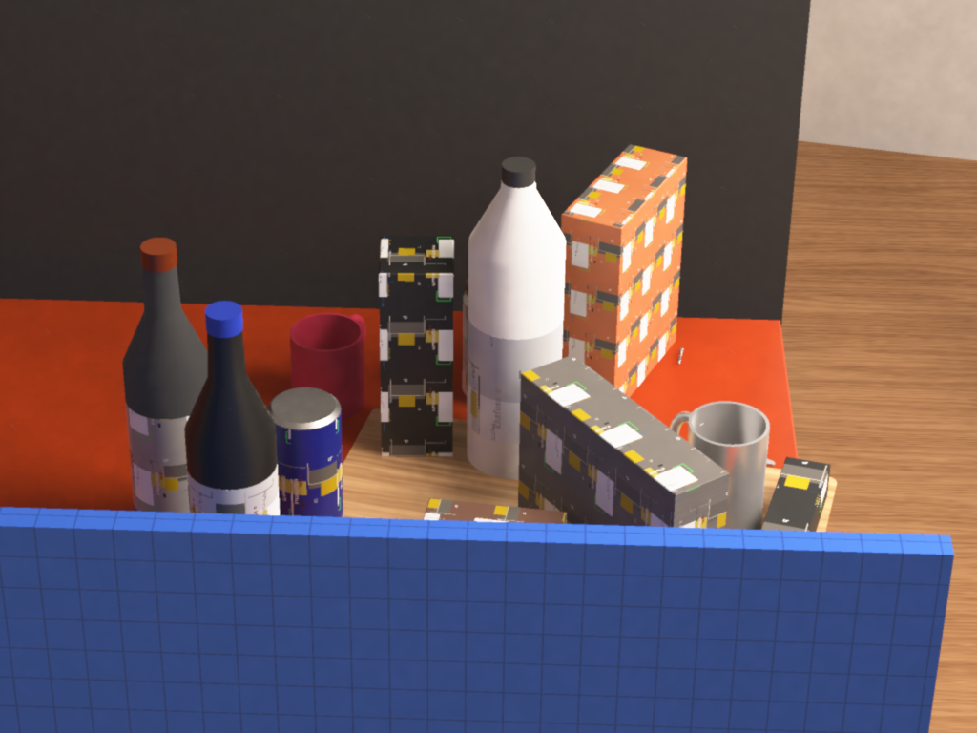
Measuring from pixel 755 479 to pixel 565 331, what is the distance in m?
0.28

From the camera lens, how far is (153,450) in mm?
2113

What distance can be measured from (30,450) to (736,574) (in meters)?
1.00

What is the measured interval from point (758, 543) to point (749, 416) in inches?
27.49

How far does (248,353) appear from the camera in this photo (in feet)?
8.09

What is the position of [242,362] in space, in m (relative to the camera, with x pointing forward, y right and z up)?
(1.978, -0.201, 0.004)

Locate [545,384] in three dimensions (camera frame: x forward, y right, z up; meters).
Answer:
(2.148, 0.050, -0.016)

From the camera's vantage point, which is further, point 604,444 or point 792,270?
point 792,270

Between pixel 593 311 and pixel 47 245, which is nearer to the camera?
pixel 593 311

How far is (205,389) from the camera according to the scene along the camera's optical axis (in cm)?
199.0

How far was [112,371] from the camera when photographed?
2435 mm

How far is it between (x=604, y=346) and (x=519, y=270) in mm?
205

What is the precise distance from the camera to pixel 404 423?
2291 millimetres

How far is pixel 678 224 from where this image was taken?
7.909 ft

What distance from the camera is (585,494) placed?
2132 mm

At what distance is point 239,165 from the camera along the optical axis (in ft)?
8.34

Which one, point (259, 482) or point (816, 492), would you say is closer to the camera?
point (259, 482)

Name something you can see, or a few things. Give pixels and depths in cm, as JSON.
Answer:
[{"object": "mug", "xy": [330, 357], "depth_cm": 232.5}, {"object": "bottle", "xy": [510, 313], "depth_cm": 218.5}]
